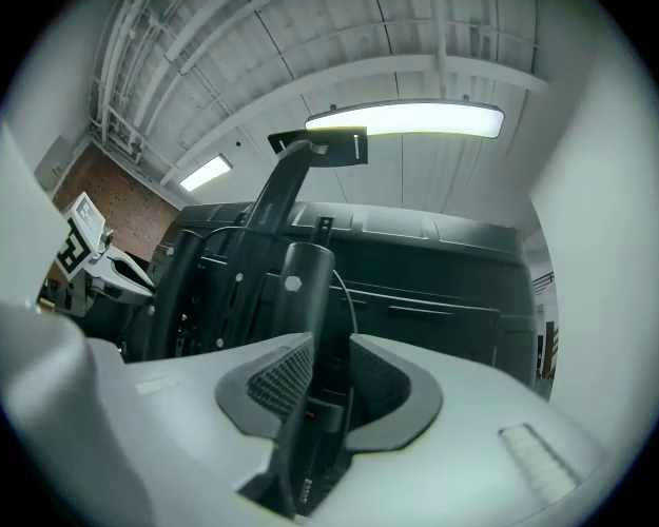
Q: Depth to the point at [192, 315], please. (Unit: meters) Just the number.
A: 0.193
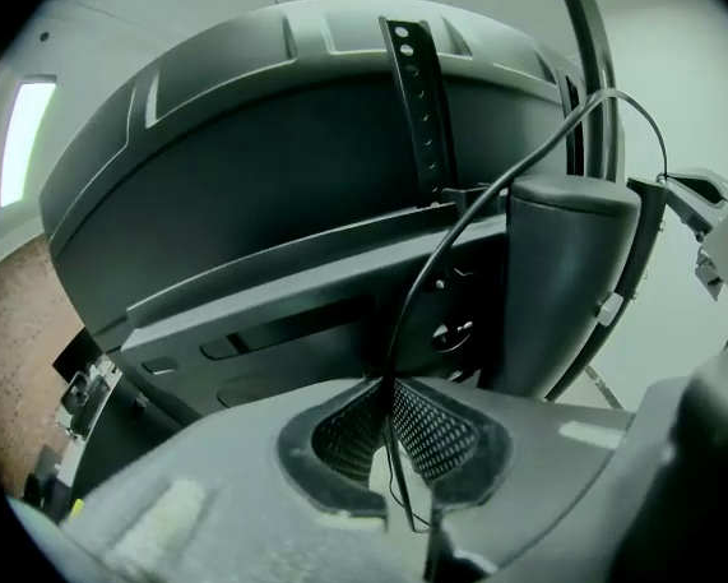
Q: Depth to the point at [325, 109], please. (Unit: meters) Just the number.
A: 0.093
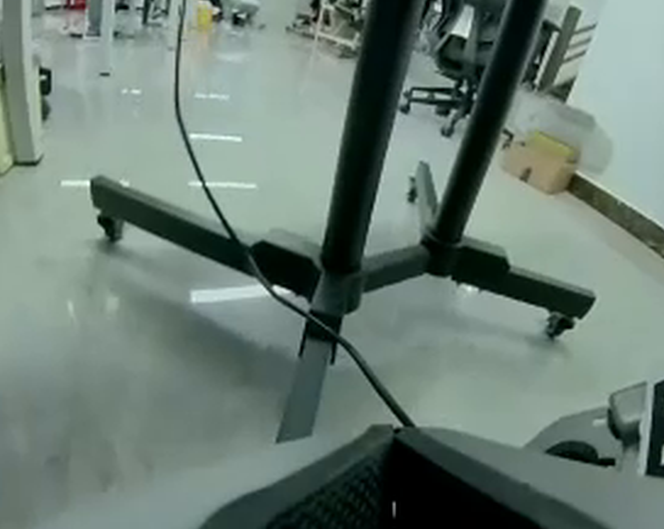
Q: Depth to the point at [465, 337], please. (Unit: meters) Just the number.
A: 0.564
